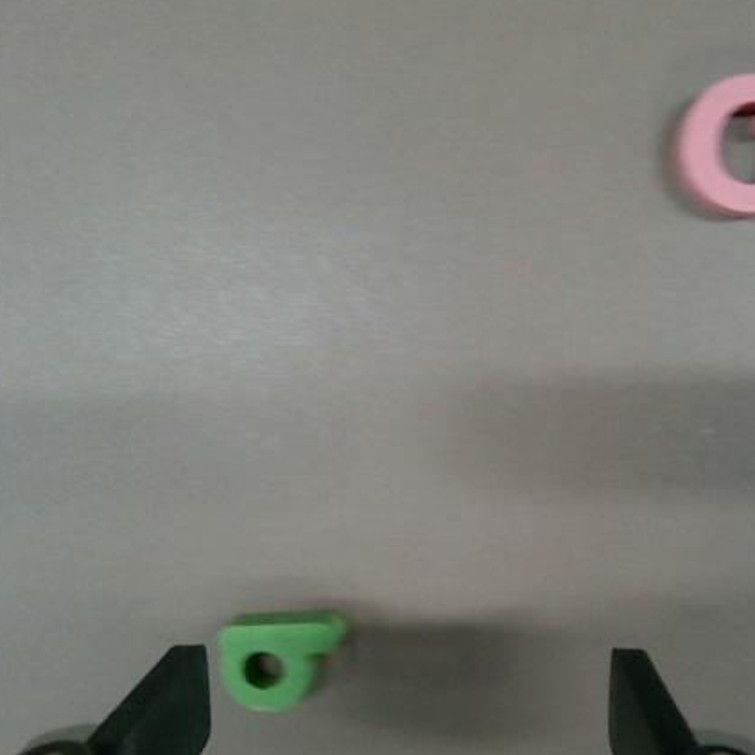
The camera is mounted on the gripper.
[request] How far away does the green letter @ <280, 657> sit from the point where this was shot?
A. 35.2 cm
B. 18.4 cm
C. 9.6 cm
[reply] B. 18.4 cm
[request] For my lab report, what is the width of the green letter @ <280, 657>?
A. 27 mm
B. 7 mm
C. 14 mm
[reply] A. 27 mm
